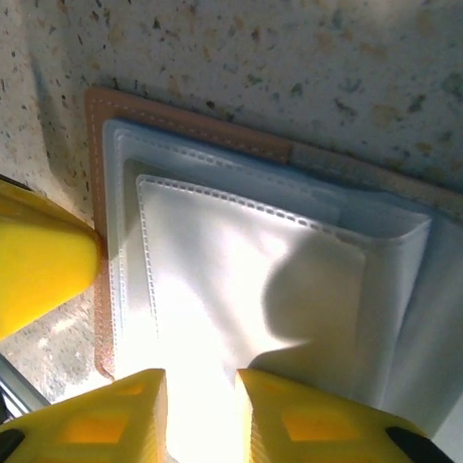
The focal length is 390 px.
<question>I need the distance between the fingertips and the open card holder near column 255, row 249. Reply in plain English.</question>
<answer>The distance separating the open card holder near column 255, row 249 from the fingertips is 1.5 inches.</answer>
